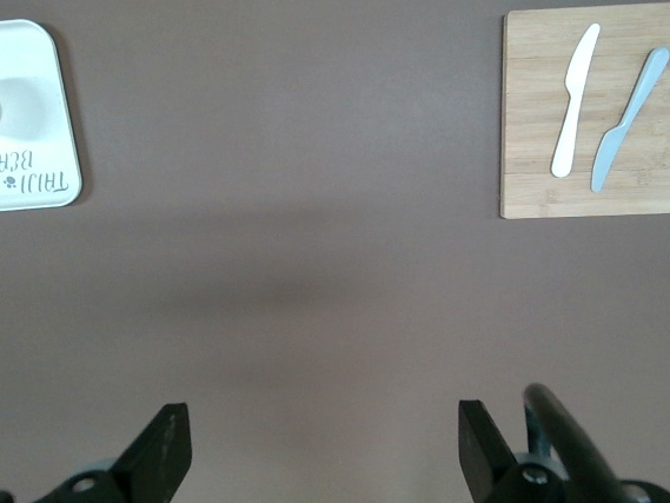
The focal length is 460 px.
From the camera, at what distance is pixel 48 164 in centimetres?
58.2

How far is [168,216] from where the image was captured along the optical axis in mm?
588

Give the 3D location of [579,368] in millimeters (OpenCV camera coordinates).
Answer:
(327, 156, 595)

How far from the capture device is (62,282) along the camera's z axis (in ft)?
2.022

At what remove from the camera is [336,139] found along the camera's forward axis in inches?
21.79

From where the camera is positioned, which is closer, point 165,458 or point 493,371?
point 165,458

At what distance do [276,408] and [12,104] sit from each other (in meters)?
0.512

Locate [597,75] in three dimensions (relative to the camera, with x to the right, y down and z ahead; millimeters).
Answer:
(305, -204, 509)

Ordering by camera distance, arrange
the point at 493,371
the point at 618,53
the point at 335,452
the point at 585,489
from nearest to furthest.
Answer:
the point at 585,489
the point at 618,53
the point at 493,371
the point at 335,452

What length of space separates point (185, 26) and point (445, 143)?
0.339 meters

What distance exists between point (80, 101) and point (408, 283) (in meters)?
0.465

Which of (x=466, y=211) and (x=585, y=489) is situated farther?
(x=466, y=211)

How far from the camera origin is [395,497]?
0.655 meters

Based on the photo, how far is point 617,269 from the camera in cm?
56.4

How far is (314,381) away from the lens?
0.623 m

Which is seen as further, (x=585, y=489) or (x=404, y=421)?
(x=404, y=421)

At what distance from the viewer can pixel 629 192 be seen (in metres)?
0.534

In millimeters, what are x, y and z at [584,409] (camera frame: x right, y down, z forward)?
(340, 215, 607)

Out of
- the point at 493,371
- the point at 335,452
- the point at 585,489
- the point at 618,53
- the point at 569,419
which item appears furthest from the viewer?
the point at 335,452

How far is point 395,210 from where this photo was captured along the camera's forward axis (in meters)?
0.567

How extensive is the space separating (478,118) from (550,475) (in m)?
0.499

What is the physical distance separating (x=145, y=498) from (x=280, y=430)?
55.4 cm

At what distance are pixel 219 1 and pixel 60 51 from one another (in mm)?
204
